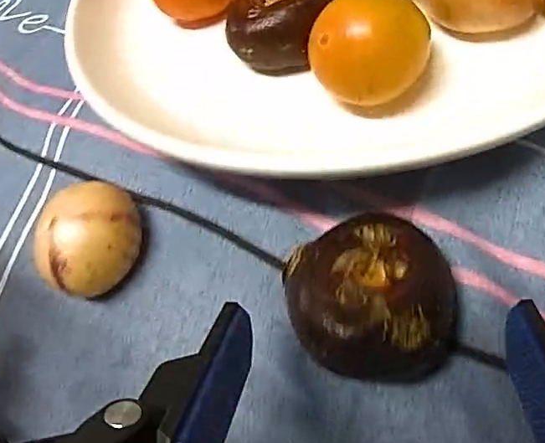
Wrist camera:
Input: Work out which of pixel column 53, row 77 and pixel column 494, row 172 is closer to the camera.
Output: pixel column 494, row 172
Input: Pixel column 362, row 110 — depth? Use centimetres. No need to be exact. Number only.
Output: 17
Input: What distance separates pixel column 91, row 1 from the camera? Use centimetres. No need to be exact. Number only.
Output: 21
